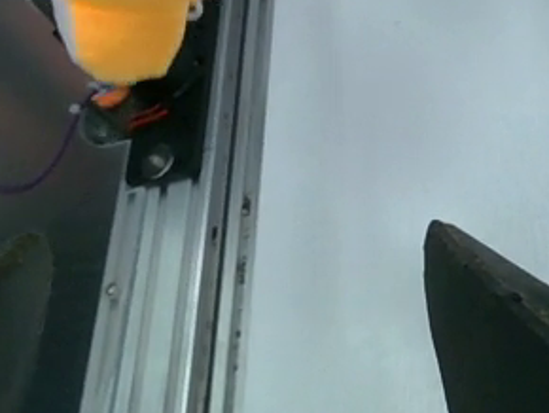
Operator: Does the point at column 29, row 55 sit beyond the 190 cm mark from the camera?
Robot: no
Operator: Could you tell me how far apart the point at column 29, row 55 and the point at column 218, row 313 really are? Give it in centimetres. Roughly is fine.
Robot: 41 cm
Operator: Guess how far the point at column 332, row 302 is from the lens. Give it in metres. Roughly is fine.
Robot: 0.47 m
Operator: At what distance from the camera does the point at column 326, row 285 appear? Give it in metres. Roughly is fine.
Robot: 0.48 m
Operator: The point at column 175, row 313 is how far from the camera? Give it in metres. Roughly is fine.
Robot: 0.53 m
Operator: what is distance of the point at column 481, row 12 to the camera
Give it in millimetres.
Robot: 508 mm
